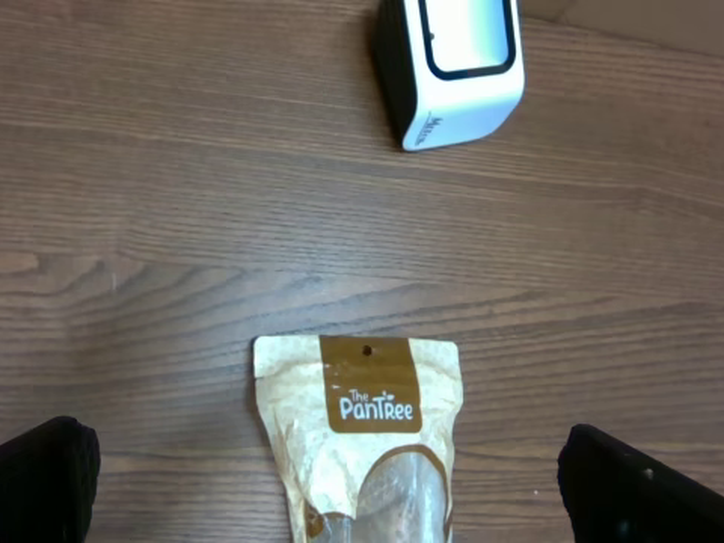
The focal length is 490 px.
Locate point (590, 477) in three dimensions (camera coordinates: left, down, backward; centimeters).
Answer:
(-4.0, 3.6, -8.9)

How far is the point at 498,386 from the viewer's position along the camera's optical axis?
382mm

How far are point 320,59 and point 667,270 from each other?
1.166 feet

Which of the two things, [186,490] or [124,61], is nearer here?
[186,490]

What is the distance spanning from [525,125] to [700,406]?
28.4cm

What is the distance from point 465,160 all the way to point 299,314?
19.0 centimetres

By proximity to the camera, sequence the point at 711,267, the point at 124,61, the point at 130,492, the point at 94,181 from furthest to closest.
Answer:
the point at 711,267 → the point at 124,61 → the point at 94,181 → the point at 130,492

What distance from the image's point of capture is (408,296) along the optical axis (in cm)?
37.3

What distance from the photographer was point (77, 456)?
8.9 cm

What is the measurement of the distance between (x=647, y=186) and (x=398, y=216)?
25.2 cm

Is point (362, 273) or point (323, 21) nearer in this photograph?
point (362, 273)

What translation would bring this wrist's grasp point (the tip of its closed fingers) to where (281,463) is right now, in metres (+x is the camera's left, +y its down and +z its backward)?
(0.043, 0.087, -0.210)

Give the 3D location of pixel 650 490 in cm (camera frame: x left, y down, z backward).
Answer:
(-4.2, 3.2, -7.4)

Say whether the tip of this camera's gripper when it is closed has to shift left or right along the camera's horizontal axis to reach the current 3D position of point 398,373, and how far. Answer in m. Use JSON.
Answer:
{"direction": "right", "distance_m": 0.032}

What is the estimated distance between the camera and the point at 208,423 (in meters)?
0.313

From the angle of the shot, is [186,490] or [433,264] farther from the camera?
[433,264]

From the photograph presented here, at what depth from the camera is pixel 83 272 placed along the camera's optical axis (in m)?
0.304

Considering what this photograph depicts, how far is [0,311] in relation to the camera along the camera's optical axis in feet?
0.935

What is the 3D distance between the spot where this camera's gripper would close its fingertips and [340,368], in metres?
0.228

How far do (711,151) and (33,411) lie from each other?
24.31 inches

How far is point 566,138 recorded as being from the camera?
0.449 metres

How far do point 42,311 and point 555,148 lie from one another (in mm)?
422

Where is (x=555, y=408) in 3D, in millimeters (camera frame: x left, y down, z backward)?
(-151, 107, -395)

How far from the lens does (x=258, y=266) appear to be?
34.1cm

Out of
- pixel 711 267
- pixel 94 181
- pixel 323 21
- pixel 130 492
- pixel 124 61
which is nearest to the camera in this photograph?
pixel 130 492

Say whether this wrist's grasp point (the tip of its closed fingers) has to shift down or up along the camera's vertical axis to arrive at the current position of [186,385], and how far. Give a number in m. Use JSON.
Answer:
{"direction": "down", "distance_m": 0.040}

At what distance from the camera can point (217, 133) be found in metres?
0.350
